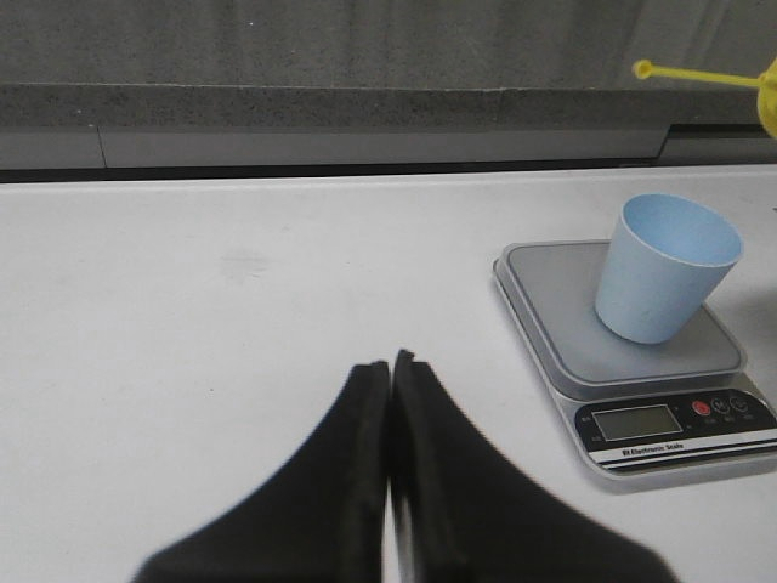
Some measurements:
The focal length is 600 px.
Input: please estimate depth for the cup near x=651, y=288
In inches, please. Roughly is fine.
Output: 15 inches
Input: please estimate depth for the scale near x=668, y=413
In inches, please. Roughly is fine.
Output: 15 inches
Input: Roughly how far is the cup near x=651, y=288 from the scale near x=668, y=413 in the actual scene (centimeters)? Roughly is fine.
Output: 9 centimeters
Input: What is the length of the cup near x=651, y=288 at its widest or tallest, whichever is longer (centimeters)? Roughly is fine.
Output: 10 centimeters
